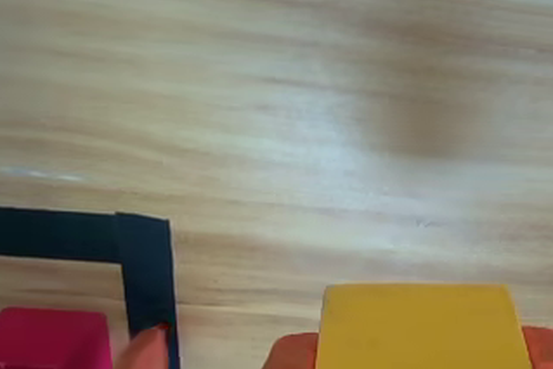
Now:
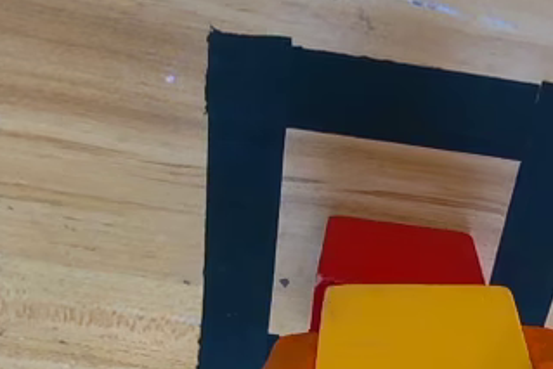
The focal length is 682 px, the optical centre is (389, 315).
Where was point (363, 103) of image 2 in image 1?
[3, 234]
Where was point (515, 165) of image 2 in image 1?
[118, 267]
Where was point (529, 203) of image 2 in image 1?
[136, 291]
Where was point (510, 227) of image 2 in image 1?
[132, 308]
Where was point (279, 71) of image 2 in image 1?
out of view
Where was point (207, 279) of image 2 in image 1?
out of view
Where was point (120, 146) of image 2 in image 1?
out of view
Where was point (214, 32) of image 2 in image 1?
out of view
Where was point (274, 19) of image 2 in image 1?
out of view
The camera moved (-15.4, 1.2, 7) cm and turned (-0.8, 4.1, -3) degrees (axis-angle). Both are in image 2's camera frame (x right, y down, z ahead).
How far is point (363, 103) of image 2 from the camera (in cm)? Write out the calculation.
In image 1: (3, 234)
Lens distortion: small
Without the rotation = (3, 234) rotated by (0.8, -4.1, 3) degrees = (-60, 198)
Shift in x = -60 - 363 = -423 px
Pixels from centre = -60 - 389 = -449 px
Depth = (focal length * move right - pixels from centre * move ahead) / shift = (682 * (-15.4) - (-449) * 7) / (-423) = (-10502.8 - (-3143)) / (-423) = -7359.8 / (-423) = 17.4 cm
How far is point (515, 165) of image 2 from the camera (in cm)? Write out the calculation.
In image 1: (118, 267)
Lens distortion: small
Without the rotation = (118, 267) rotated by (0.8, -4.1, 3) degrees = (63, 240)
Shift in x = 63 - 515 = -452 px
Pixels from centre = 63 - 389 = -326 px
Depth = (focal length * move right - pixels from centre * move ahead) / shift = (682 * (-15.4) - (-326) * 7) / (-452) = (-10502.8 - (-2282)) / (-452) = -8220.8 / (-452) = 18.2 cm
